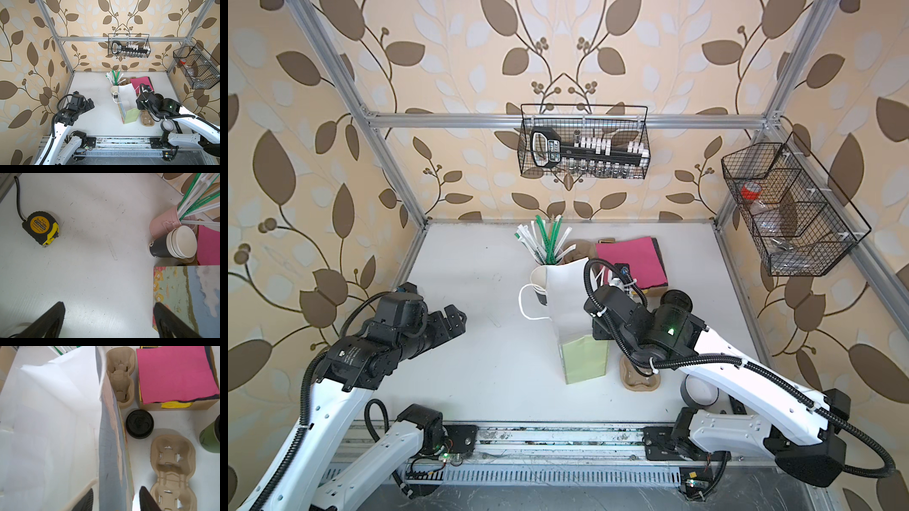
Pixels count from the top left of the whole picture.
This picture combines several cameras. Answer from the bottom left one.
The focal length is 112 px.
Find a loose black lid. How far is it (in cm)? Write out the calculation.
Pixel: (139, 423)
Edge pixels: (133, 437), (146, 410)
Span in the image = sqrt((146 - 133)**2 + (437 - 410)**2) = 30 px
Actual span ~ 8.8 cm
Distance from the camera = focal length * actual span / span in the image = 112 * 8.8 / 30 = 32.9 cm
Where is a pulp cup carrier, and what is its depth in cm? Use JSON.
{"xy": [174, 466], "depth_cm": 31.3}
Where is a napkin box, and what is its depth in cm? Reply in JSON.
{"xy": [200, 404], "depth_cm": 31.8}
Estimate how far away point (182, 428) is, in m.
0.340
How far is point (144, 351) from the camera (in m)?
0.369
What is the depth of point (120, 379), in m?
0.360
